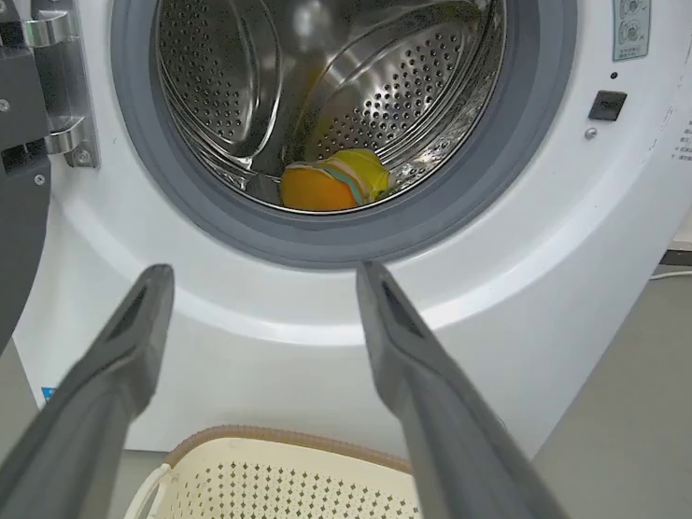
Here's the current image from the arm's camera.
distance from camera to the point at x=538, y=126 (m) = 0.377
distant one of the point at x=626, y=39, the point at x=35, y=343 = point at x=35, y=343
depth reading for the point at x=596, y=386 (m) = 0.811
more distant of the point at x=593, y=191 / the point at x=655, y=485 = point at x=655, y=485
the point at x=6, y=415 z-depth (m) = 0.574
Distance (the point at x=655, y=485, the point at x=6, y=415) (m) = 0.905
